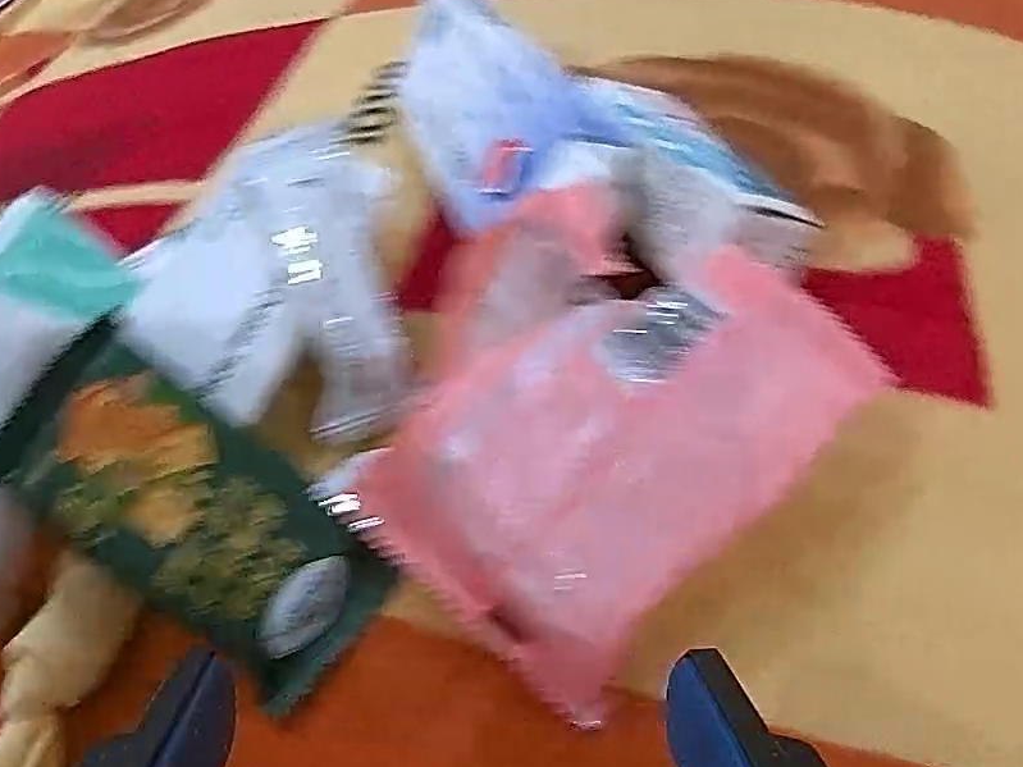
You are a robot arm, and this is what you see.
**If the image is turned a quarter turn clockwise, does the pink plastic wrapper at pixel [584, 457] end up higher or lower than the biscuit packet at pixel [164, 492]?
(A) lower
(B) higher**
A

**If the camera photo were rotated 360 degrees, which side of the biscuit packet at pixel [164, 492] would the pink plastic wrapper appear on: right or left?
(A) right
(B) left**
A

